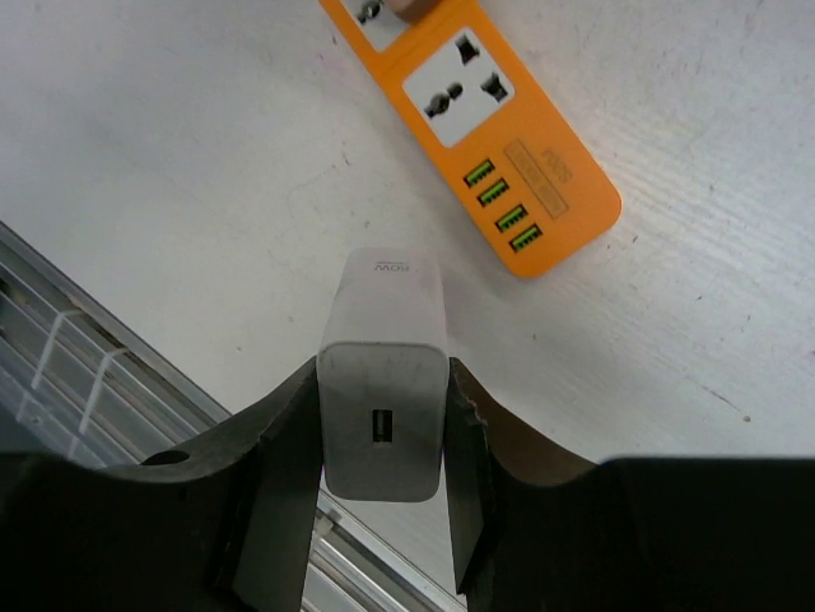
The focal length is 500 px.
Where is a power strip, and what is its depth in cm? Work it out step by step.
Location: (474, 143)
Edge pixels: (420, 146), (527, 69)
Apparent size = √((527 - 420)² + (146 - 69)²) = 132 px
True size ≈ 4.8 cm
Depth = focal length × true size / apparent size = 500 × 4.8 / 132 = 18.2 cm
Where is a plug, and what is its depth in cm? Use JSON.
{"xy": [382, 370], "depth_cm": 11.8}
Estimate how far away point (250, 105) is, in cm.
25.9
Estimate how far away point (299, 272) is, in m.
0.260
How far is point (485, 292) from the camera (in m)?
0.229
